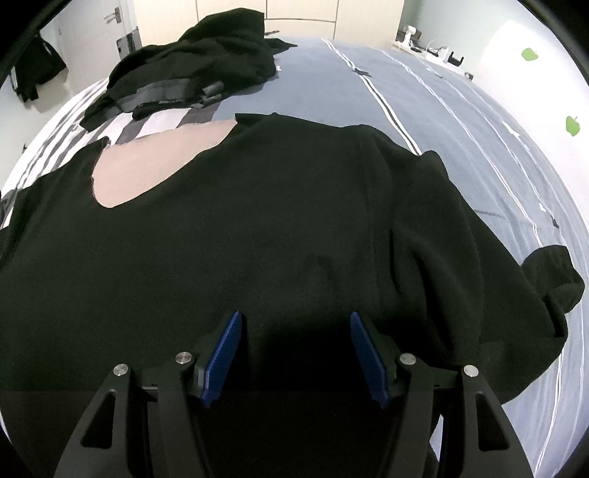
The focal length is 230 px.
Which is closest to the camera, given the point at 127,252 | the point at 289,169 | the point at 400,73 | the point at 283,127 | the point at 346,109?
the point at 127,252

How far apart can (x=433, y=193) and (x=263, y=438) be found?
0.180 metres

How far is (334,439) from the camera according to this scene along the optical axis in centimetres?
8.6

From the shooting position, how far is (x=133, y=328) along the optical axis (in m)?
0.109

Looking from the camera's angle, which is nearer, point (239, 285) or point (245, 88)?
point (239, 285)

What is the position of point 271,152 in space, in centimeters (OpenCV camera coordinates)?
(-1.9, -8.4, 17.6)

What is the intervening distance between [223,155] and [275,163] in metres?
0.049

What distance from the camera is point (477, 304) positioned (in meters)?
0.096

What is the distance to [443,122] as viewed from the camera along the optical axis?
26.1 centimetres

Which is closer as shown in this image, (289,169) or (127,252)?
(127,252)

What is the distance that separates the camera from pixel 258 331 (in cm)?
11.3

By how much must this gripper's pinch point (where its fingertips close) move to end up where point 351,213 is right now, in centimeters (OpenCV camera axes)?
(3.6, -6.2, 1.3)

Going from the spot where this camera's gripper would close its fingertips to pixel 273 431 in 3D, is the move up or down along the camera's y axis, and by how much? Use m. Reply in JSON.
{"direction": "down", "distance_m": 0.053}

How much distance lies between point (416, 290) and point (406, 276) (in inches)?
0.40

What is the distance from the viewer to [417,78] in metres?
0.362

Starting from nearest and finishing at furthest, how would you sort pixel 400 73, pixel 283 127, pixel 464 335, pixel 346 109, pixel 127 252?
pixel 464 335 → pixel 127 252 → pixel 283 127 → pixel 346 109 → pixel 400 73

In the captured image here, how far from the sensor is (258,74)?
0.258 meters

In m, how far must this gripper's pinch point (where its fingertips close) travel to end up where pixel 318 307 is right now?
0.019

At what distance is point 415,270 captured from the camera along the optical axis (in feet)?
0.381

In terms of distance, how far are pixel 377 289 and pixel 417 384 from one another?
68mm

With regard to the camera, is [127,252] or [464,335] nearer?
[464,335]

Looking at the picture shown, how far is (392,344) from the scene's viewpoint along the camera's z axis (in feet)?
0.271

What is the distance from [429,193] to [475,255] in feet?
0.174

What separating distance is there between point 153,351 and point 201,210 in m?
0.099

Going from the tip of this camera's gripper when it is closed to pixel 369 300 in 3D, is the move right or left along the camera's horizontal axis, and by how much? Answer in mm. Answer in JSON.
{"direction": "right", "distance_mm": 40}

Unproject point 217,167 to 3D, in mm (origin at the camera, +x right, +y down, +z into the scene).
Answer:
(-63, -70, 169)

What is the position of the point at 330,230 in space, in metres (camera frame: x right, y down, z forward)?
(0.022, -0.014, 0.138)
